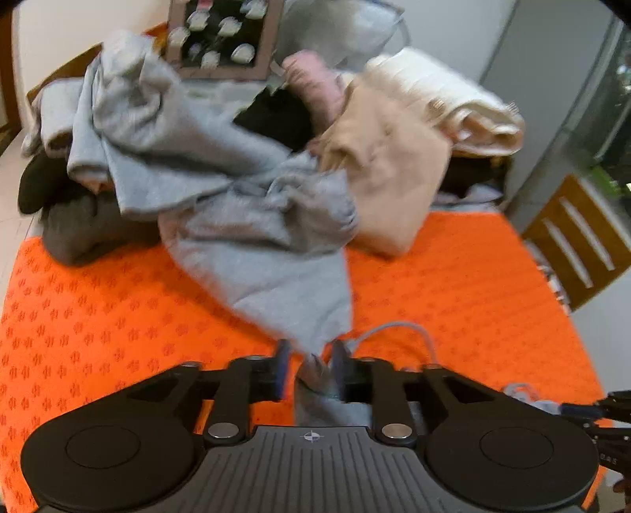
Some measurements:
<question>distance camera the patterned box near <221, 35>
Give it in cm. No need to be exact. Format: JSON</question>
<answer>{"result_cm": 50}</answer>
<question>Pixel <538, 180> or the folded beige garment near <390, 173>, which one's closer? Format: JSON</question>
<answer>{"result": "folded beige garment near <390, 173>"}</answer>
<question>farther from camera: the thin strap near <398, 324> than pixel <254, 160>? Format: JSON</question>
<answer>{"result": true}</answer>
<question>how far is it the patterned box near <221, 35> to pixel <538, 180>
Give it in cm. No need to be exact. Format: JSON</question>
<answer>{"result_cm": 125}</answer>
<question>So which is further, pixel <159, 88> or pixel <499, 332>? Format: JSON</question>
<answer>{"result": "pixel <499, 332>"}</answer>
